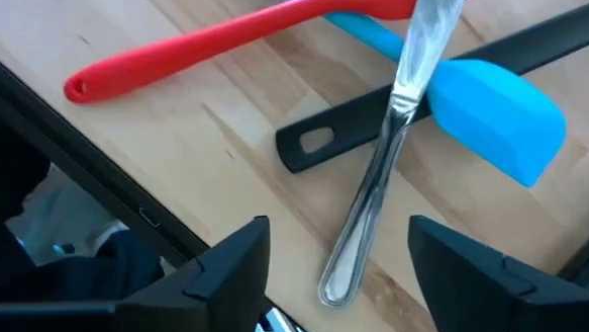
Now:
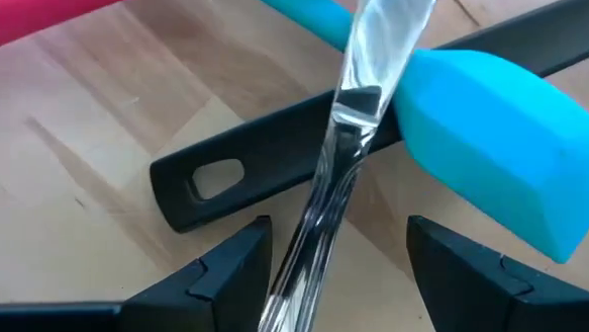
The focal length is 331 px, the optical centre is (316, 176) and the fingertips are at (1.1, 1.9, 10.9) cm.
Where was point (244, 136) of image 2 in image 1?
[334, 113]
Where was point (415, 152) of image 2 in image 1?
[440, 120]
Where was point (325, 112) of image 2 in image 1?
[386, 98]
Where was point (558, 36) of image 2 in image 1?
[529, 49]
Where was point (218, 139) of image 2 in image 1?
[318, 115]
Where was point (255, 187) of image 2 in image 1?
[340, 144]
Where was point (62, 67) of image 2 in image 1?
[222, 73]
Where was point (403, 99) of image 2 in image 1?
[432, 90]
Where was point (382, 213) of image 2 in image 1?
[416, 162]
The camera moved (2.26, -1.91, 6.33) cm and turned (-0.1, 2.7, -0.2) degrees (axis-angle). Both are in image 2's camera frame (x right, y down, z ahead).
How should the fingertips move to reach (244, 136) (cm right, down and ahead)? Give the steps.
Match in image 1: (334, 113)
Lens distortion: small
Corrected for the turn = (334, 113) rotated by (0.1, -2.7, 0.2) degrees = (319, 113)
Disparity in x = 319 - 244 = 75 px
Pixels from centre = 319 - 316 = 3 px
Depth = (focal length · move right - pixels from centre · move ahead) / disparity = (331 · 2.26 - 3 · 6.33) / 75 = (748.06 - 18.99) / 75 = 729.07 / 75 = 9.7 cm
Right of the camera = (x - centre x) · depth / focal length = (244 - 316) · 9.7 / 331 = -2.1 cm
Down from the camera = (y - centre y) · depth / focal length = (136 - 176) · 9.7 / 331 = -1.2 cm
From the fingertips = (right, down, depth) - fingertips = (-2.1, -1.2, 9.7) - (1.1, 1.9, 10.9) = (-3.2, -3.1, -1.2) cm
Between the fingers? no
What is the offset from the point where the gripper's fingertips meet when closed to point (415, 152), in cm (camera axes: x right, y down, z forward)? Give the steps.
Match in image 1: (440, 120)
Lens distortion: small
Corrected for the turn = (440, 120) rotated by (0.1, -2.7, 0.2) degrees = (423, 121)
Disparity in y = 121 - 152 = -31 px
Pixels from centre = 121 - 176 = -55 px
Depth = (focal length · move down - pixels from centre · move ahead) / disparity = (331 · (-1.91) - (-55) · 6.33) / (-31) = (-632.21 - (-348.15)) / (-31) = -284.06 / (-31) = 9.2 cm
Right of the camera = (x - centre x) · depth / focal length = (415 - 316) · 9.2 / 331 = 2.8 cm
Down from the camera = (y - centre y) · depth / focal length = (152 - 176) · 9.2 / 331 = -0.7 cm
From the fingertips = (right, down, depth) - fingertips = (2.8, -0.7, 9.2) - (1.1, 1.9, 10.9) = (1.7, -2.6, -1.7) cm
Between the fingers? no
